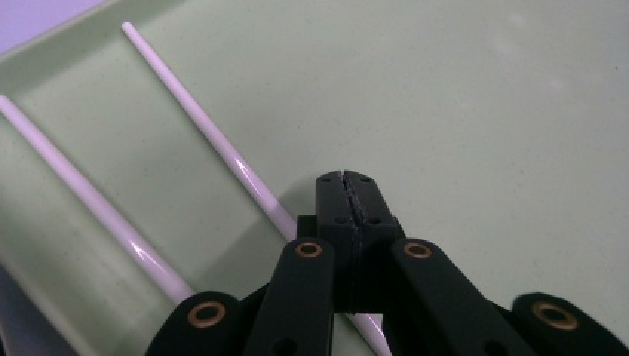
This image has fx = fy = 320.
Q1. The tray floor seen at (481,134) — depth (inches)? Roughly is fine.
A1. 6 inches

Q2. What's the depth of the spot at pixel (561,138) in this frame (inches)? Roughly is fine.
A2. 6 inches

Q3. So how far away from us is the spot at pixel (248,276) in this picture (inches)? Roughly is fine.
A3. 4 inches

Q4. depth of the spot at pixel (195,254)
[inches] Roughly is fine.
A4. 4 inches

Q5. Find the depth of the spot at pixel (445,144). [inches] Roughly is fine.
A5. 5 inches

Q6. I'd like the distance from the camera to the spot at pixel (534,193). [inches] Roughly is fine.
A6. 5 inches

Q7. please estimate depth for the spot at pixel (398,149)
[inches] Roughly is fine.
A7. 5 inches

Q8. Tell me the distance between the camera and the spot at pixel (395,89). [inches] Roughly is fine.
A8. 6 inches

